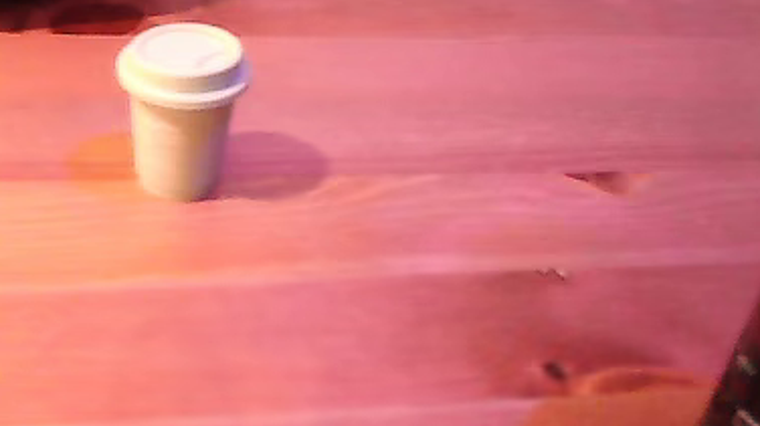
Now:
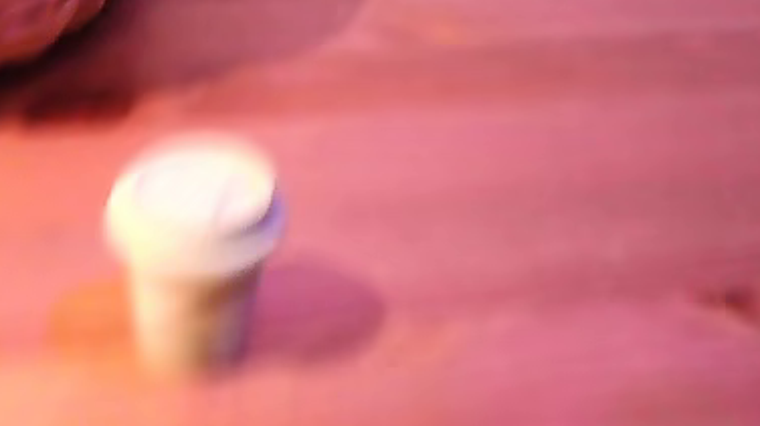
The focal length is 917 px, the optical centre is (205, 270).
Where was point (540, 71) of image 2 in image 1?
[482, 13]
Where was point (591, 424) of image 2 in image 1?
[471, 245]
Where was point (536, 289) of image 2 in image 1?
[448, 160]
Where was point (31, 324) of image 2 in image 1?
[55, 158]
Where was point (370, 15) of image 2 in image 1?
out of view
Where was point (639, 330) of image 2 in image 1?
[522, 190]
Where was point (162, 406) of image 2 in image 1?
[152, 215]
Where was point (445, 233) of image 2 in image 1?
[383, 120]
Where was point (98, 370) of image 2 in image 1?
[105, 190]
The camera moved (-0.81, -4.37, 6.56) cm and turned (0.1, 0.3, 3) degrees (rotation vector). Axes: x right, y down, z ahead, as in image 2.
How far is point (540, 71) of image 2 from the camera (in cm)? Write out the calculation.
In image 1: (482, 13)
Lens distortion: small
With the camera's turn undone = (482, 13) rotated by (-0.1, -0.3, -3) degrees = (463, 1)
Parallax in x = 463 - 540 = -77 px
Pixels from centre = 463 - 205 = 258 px
Depth = (focal length * move right - pixels from centre * move ahead) / parallax = (917 * (-0.81) - 258 * 6.56) / (-77) = (-742.77 - 1692.48) / (-77) = -2435.25 / (-77) = 31.6 cm
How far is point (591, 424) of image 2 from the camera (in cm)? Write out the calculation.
In image 1: (471, 245)
Lens distortion: small
With the camera's turn undone = (471, 245) rotated by (-0.1, -0.3, -3) degrees = (464, 233)
Parallax in y = 233 - 424 = -191 px
Pixels from centre = 233 - 270 = -37 px
Depth = (focal length * move down - pixels from centre * move ahead) / parallax = (917 * (-4.37) - (-37) * 6.56) / (-191) = (-4007.29 - (-242.72)) / (-191) = -3764.57 / (-191) = 19.7 cm
